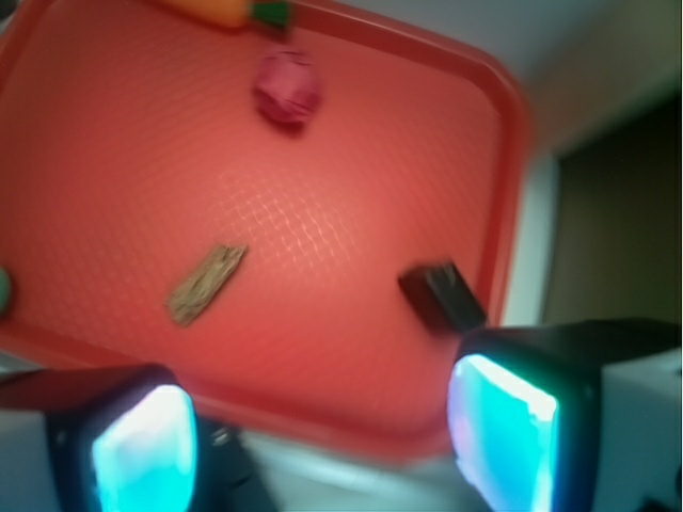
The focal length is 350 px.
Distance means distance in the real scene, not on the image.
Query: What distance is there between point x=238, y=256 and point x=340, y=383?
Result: ~0.112 m.
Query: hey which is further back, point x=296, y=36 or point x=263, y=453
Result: Point x=296, y=36.
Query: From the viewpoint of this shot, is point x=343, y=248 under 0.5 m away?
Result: Yes.
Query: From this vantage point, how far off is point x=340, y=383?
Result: ~0.245 m.
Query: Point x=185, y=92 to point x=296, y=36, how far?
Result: ~0.097 m.
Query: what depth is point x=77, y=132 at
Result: ~0.234 m.
